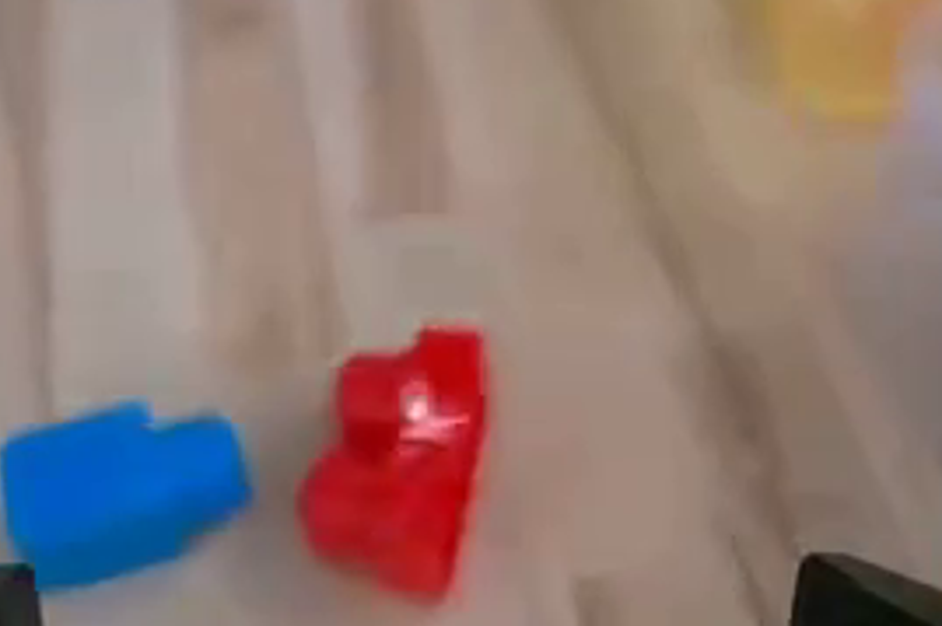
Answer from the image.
- the blue block @ [120, 484]_width: 41 mm
- the blue block @ [120, 484] size along longest axis: 58 mm
- depth of the blue block @ [120, 484]: 276 mm
